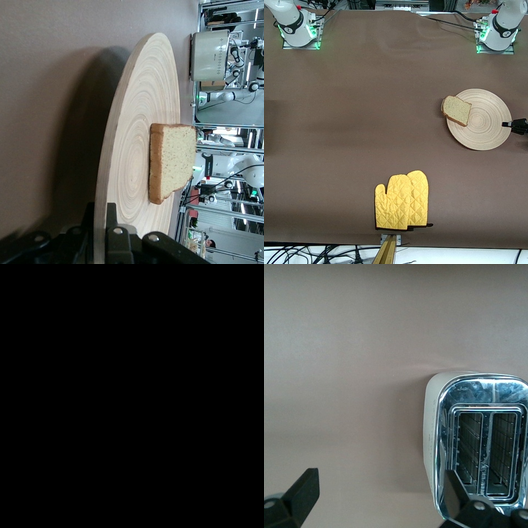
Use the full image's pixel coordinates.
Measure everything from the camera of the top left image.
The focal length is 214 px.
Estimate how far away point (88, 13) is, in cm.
16.2
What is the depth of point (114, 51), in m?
0.21
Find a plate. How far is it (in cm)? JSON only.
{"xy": [135, 138], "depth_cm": 24.7}
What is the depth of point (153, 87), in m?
0.27
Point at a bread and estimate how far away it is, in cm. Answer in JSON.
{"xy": [170, 163], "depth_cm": 31.6}
